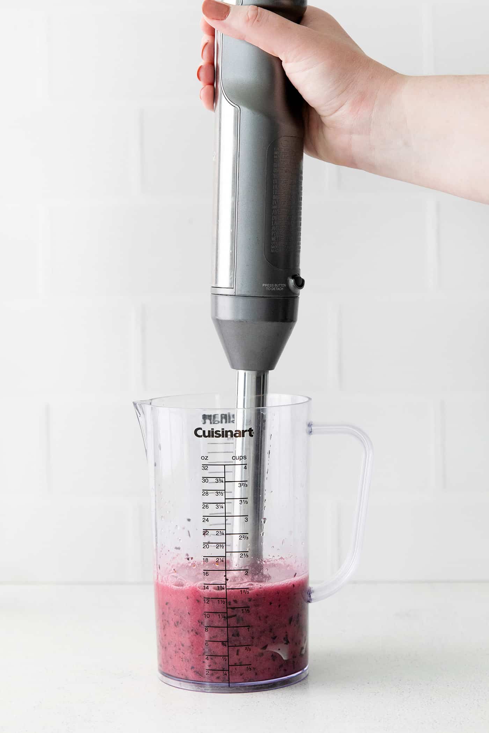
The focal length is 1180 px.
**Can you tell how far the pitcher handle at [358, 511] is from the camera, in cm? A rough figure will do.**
79

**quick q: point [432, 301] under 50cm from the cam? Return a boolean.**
False

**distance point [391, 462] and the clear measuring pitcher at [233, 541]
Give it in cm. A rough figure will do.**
30

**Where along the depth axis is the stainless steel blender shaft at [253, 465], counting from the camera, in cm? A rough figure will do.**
74

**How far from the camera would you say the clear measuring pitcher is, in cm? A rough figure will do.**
74

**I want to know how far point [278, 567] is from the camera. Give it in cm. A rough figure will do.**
76

